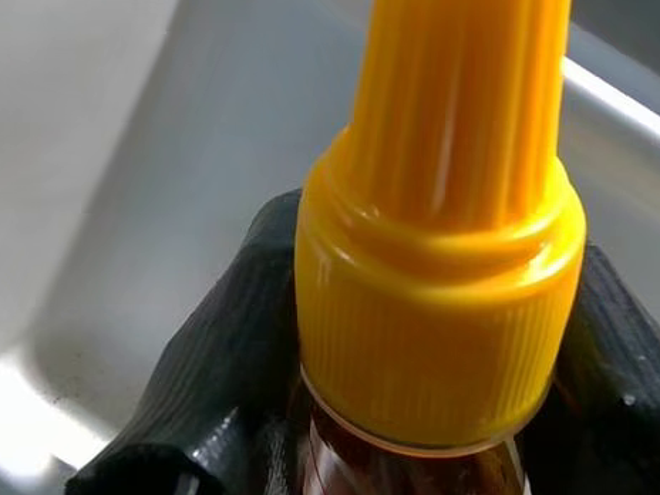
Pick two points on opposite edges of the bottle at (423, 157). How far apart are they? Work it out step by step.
Actual size: about 2.5 cm
Opposite edges: (322, 157), (558, 157)
Size in the image = 558 - 322 = 236 px
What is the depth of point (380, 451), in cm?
6.4
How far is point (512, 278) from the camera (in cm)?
5.5
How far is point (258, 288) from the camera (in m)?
0.065
